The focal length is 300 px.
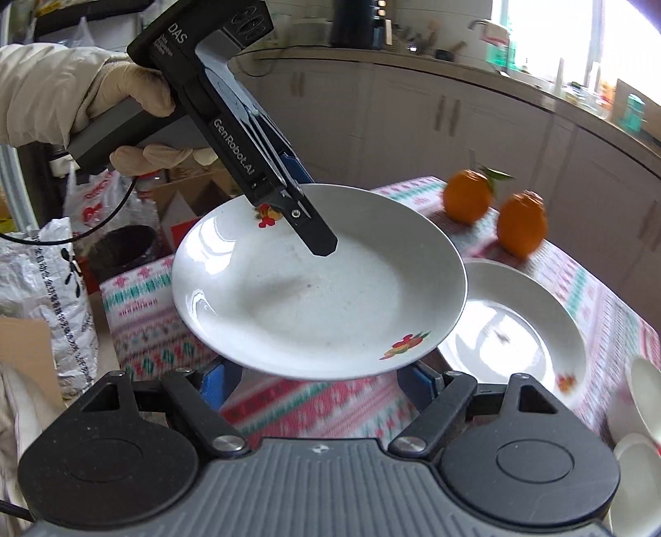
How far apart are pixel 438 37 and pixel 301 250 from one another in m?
1.671

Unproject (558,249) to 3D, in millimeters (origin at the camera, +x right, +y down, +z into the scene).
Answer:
(412, -59, 410)

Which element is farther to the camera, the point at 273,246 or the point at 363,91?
the point at 363,91

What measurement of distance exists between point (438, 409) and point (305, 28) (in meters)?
1.799

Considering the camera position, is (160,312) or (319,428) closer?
(319,428)

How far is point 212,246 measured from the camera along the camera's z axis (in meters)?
0.174

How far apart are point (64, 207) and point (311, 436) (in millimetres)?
1291

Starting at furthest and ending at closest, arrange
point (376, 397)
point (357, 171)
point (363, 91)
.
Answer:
point (357, 171), point (363, 91), point (376, 397)

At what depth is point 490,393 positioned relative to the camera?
8.0 centimetres

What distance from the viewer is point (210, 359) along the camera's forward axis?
220 millimetres

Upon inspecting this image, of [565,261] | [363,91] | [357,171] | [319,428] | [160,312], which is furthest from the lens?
[357,171]

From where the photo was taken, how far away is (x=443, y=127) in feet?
3.149

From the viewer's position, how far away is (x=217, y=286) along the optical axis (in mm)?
164

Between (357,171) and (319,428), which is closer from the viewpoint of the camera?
(319,428)

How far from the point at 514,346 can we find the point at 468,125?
3.105 feet

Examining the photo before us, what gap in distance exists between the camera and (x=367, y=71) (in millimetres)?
1062

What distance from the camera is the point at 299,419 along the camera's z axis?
192mm

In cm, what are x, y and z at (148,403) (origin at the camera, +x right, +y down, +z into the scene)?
(-5.3, 3.7, 8.0)

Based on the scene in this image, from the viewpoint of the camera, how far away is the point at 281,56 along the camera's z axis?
132.4 centimetres

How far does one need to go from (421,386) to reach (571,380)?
21.2cm

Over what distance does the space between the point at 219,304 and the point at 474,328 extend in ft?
0.758

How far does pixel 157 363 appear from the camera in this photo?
0.208 meters

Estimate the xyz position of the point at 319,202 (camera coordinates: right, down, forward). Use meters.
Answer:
(-0.001, -0.058, 0.212)
